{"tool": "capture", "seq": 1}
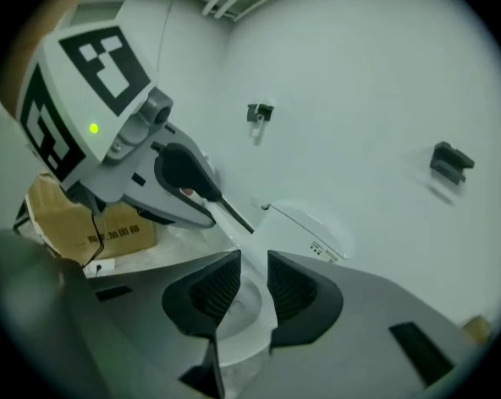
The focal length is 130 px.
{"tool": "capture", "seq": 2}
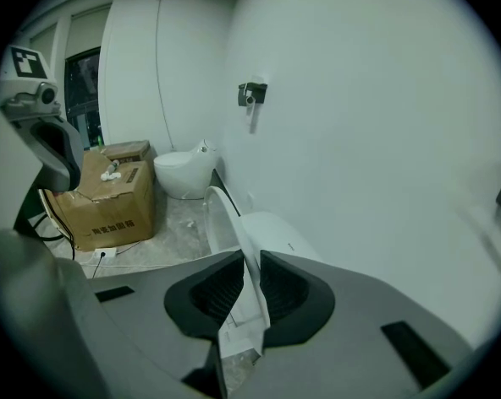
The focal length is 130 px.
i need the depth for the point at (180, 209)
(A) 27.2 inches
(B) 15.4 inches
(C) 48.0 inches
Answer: C
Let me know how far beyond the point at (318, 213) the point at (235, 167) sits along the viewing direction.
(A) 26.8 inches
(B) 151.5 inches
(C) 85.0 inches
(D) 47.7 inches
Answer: A
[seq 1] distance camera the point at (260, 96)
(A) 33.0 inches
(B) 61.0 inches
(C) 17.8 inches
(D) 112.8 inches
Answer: A
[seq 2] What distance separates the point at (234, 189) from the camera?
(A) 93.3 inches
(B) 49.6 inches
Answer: B
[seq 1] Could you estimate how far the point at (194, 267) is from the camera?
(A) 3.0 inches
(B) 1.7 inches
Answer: A
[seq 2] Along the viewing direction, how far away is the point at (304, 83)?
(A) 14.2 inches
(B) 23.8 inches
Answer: A
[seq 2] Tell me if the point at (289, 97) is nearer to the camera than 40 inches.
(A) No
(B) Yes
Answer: B
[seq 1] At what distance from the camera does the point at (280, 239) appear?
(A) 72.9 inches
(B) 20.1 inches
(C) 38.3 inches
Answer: B
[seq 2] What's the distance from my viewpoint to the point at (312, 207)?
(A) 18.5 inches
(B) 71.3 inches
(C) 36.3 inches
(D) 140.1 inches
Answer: A
